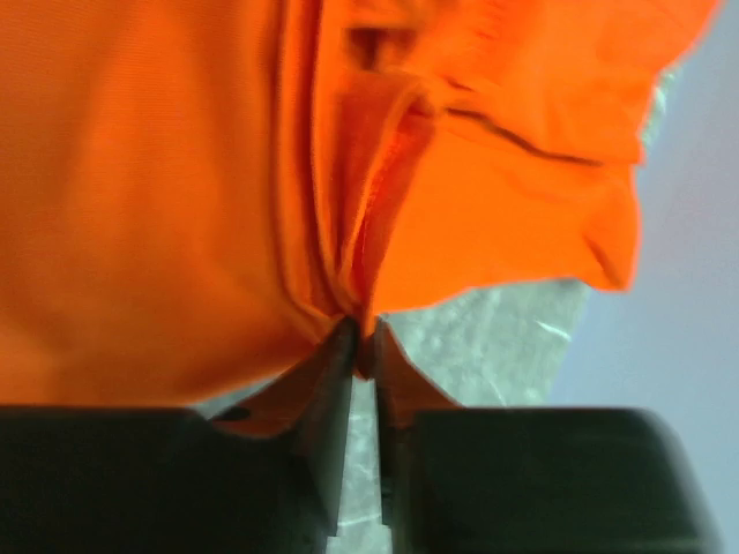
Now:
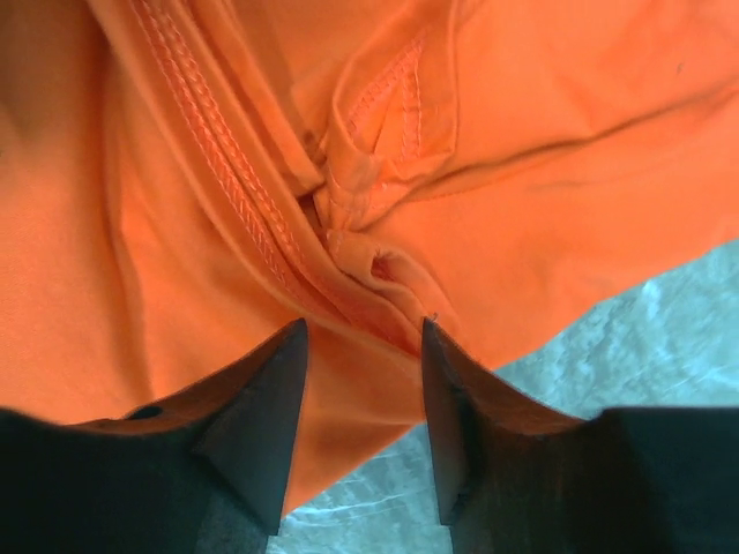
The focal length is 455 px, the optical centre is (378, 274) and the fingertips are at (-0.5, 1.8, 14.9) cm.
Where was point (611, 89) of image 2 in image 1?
[568, 126]
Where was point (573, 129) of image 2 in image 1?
[539, 138]
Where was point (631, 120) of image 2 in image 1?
[571, 157]
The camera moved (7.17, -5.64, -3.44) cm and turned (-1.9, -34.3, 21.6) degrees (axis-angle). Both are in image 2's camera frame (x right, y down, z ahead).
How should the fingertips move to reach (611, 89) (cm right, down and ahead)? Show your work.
Same point in image 1: (568, 126)
Lens distortion: small
Corrected for the turn = (568, 126) rotated by (1.9, 34.3, -21.6) degrees = (924, -153)
Disparity in x = 924 - 611 = 313 px
Pixels from centre = 924 - 378 = 546 px
Depth = (focal length * move right - pixels from centre * move ahead) / disparity = (455 * 7.17 - 546 * (-3.44)) / 313 = (3262.35 - (-1878.24)) / 313 = 5140.59 / 313 = 16.4 cm
Right of the camera: about 8.5 cm
Down from the camera: about -6.8 cm
From the fingertips = (right, down, depth) - fingertips = (8.5, -6.8, 16.4) - (-0.5, 1.8, 14.9) = (9.0, -8.6, 1.5) cm
Is that point where the fingertips would close? no
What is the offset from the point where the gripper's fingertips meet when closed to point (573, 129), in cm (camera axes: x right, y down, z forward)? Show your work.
Same point in image 1: (539, 138)
Lens distortion: small
Corrected for the turn = (539, 138) rotated by (1.9, 34.3, -21.6) degrees = (869, -99)
Disparity in x = 869 - 573 = 296 px
Pixels from centre = 869 - 378 = 491 px
Depth = (focal length * move right - pixels from centre * move ahead) / disparity = (455 * 7.17 - 491 * (-3.44)) / 296 = (3262.35 - (-1689.04)) / 296 = 4951.39 / 296 = 16.7 cm
Right of the camera = (x - centre x) * depth / focal length = (573 - 378) * 16.7 / 455 = 7.2 cm
Down from the camera = (y - centre y) * depth / focal length = (129 - 274) * 16.7 / 455 = -5.3 cm
From the fingertips = (right, down, depth) - fingertips = (7.2, -5.3, 16.7) - (-0.5, 1.8, 14.9) = (7.7, -7.1, 1.8) cm
Is that point where the fingertips would close? no
